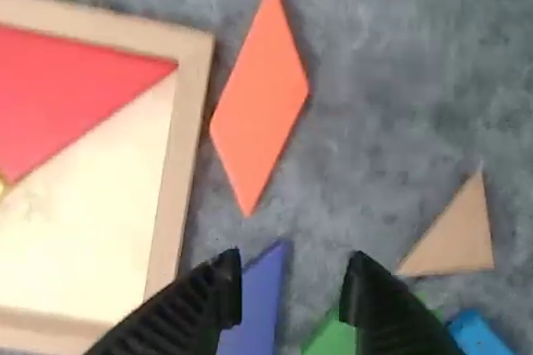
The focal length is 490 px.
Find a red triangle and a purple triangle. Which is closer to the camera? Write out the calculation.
Red triangle: pixel (23, 91), depth ≈ 15.5 cm
Purple triangle: pixel (246, 345), depth ≈ 18.2 cm
Compare the depths: 15.5 < 18.2
Closer: red triangle
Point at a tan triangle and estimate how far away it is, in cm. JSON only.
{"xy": [456, 245], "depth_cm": 17.1}
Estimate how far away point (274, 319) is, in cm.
17.9
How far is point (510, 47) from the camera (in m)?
0.16
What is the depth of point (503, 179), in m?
0.17
